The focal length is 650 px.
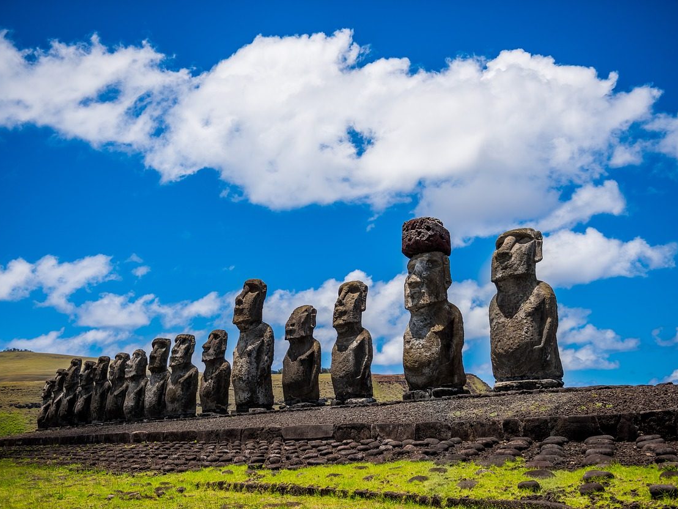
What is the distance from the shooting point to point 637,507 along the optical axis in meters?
5.96

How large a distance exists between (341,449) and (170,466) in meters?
3.49

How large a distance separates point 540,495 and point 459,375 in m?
7.93

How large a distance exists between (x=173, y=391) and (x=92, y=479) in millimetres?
10553

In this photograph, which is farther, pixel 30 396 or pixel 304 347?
pixel 30 396

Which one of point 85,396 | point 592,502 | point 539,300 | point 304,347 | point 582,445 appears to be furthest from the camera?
point 85,396

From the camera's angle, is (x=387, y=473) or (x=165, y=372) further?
(x=165, y=372)

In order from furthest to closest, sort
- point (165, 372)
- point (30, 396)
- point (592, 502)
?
point (30, 396) → point (165, 372) → point (592, 502)

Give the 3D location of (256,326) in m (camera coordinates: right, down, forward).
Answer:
(-2.59, 2.26, 20.48)

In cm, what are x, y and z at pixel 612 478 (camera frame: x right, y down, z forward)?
(280, 229, 676)

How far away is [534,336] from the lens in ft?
43.0

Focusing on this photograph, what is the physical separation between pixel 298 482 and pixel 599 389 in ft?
16.7

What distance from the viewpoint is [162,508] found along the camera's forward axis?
8.34 metres

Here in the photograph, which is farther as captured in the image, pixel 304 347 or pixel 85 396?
pixel 85 396

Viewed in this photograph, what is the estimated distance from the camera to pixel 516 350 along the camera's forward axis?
13211mm

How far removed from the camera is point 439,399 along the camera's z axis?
41.9 feet

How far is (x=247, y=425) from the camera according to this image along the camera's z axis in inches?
546

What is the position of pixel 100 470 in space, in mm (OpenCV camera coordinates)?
(-4735, 4295, 12930)

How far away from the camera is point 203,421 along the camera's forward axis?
680 inches

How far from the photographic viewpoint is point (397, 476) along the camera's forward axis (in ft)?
27.0

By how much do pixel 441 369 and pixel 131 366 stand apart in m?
15.6

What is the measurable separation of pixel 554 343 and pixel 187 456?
24.9 ft

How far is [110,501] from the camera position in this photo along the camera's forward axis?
912 centimetres
